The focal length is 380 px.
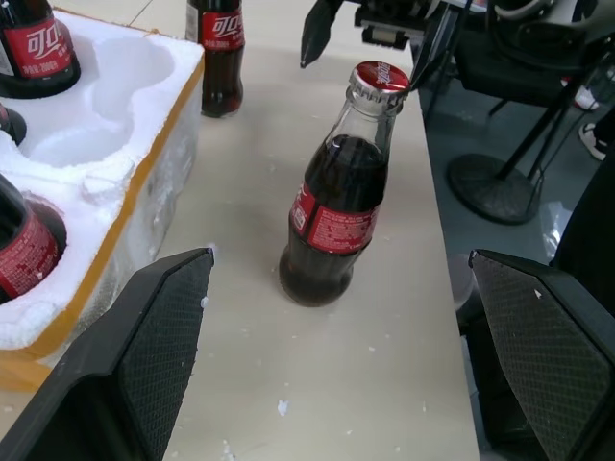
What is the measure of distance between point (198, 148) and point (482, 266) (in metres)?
0.312

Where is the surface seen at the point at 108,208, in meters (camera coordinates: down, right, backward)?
(-0.011, -0.101, -0.191)

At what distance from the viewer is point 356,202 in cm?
20.6

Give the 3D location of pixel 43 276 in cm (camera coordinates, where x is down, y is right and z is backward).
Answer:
(2.0, -11.8, -16.7)

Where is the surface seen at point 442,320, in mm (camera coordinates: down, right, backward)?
(69, 103, -292)

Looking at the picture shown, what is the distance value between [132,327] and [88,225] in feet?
0.481

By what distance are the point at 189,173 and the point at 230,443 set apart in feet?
0.703

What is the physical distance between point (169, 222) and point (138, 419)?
251mm

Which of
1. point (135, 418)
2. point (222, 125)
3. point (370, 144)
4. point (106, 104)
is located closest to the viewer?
point (135, 418)

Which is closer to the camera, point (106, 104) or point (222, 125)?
point (106, 104)

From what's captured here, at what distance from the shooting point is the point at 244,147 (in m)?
0.369

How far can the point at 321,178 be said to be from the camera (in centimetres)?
20.5

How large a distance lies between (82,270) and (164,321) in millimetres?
128

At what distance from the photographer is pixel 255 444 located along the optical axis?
0.218 metres

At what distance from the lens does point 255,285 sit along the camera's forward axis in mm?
281

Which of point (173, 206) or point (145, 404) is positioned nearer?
point (145, 404)

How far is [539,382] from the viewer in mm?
73

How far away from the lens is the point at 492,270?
0.091 meters

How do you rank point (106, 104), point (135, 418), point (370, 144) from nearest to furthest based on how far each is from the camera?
point (135, 418) → point (370, 144) → point (106, 104)

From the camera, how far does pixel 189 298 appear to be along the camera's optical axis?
8.4cm

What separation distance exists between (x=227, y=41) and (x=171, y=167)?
0.459 ft

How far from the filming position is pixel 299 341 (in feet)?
0.856

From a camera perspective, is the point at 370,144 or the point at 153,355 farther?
the point at 370,144
